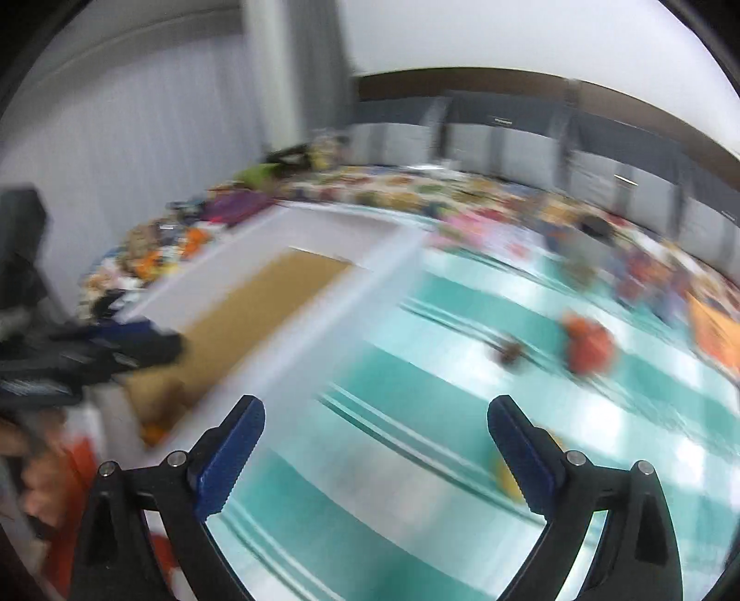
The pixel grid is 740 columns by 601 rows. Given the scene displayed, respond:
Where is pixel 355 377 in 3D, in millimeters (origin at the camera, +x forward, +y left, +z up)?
(330, 22, -70)

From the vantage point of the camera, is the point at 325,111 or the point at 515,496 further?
the point at 325,111

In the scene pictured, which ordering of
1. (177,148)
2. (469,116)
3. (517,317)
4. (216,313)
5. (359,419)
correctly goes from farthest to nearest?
(177,148) → (469,116) → (216,313) → (517,317) → (359,419)

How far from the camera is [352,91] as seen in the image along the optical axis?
4.595 feet

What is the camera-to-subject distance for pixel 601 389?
0.259 m

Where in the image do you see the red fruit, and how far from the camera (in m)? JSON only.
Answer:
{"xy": [590, 345], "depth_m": 0.251}

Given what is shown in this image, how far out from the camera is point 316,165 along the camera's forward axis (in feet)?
4.578

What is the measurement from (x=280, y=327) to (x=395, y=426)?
0.221 meters

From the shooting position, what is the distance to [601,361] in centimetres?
24.2

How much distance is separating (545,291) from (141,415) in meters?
0.651

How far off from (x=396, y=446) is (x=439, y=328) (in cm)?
17.2

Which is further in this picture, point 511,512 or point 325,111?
point 325,111

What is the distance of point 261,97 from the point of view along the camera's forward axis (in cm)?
137.4

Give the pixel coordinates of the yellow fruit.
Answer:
(507, 479)

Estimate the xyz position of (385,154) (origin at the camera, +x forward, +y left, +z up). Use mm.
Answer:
(1293, -59, 841)

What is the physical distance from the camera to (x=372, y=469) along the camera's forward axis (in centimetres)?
24.5

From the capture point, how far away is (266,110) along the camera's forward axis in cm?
142.8

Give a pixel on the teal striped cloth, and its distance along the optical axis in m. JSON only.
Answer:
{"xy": [416, 384], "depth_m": 0.312}

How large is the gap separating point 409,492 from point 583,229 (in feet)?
1.433

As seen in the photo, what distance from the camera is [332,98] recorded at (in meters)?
1.407
